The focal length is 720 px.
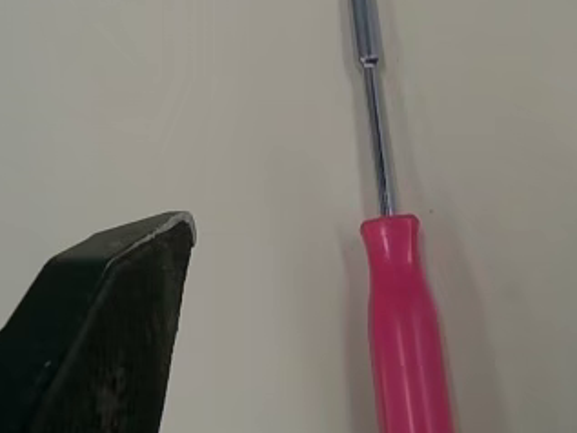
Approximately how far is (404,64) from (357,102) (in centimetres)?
2.2

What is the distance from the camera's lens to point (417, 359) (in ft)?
0.64

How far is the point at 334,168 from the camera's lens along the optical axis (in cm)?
23.4

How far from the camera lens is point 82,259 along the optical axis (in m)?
0.08

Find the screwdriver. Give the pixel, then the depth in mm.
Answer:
(412, 382), 192 mm

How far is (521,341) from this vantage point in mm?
208

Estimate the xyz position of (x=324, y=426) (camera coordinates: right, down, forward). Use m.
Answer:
(0.011, 0.060, 0.209)

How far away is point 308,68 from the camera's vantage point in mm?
246

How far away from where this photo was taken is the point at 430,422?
0.19 m

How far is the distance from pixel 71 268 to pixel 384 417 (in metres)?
0.14

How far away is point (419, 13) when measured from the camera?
24.6cm

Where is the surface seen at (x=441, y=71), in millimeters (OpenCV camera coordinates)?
(52, -49, 238)

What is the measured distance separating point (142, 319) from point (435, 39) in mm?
186

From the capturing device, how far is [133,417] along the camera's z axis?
0.08 metres
